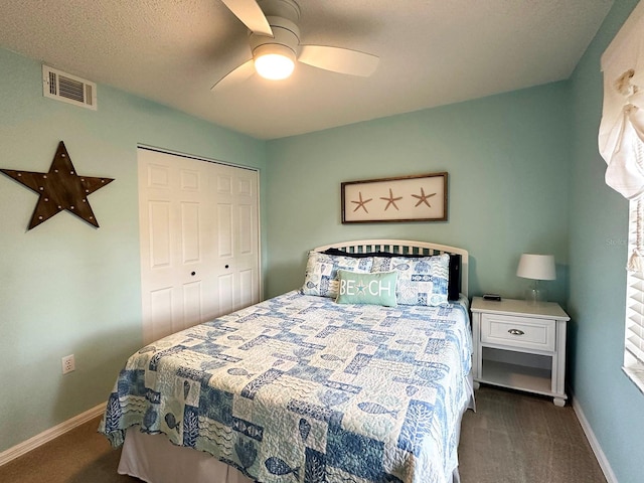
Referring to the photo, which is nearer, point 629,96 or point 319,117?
point 629,96

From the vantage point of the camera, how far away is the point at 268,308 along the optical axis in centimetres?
233

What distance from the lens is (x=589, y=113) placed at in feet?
6.29

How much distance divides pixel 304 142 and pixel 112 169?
1.94m

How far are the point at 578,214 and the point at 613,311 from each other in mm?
864

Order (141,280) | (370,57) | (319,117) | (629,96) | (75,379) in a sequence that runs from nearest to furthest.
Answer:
(629,96) < (370,57) < (75,379) < (141,280) < (319,117)

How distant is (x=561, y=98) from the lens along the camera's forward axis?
2.38 meters

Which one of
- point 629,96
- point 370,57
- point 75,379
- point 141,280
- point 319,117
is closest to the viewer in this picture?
point 629,96

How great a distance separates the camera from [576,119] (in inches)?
85.9

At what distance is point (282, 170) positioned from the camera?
12.1 feet

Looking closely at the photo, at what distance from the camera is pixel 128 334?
2.42 metres

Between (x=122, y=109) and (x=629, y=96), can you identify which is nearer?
(x=629, y=96)

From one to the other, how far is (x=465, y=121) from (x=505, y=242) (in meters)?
1.12

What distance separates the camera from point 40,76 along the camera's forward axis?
1920 mm

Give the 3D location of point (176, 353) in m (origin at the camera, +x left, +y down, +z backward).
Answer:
(0.72, 0.55, -1.50)

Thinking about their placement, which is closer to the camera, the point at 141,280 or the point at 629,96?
the point at 629,96

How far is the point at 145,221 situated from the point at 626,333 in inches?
123

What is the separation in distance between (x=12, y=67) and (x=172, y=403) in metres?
2.14

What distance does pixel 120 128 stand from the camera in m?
2.34

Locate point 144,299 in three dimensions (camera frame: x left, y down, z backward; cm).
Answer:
(148, 48, -255)

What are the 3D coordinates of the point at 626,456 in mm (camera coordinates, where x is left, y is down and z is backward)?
(-1359, 959, -1364)

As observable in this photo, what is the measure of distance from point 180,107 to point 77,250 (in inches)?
56.8

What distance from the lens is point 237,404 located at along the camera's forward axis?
47.6 inches
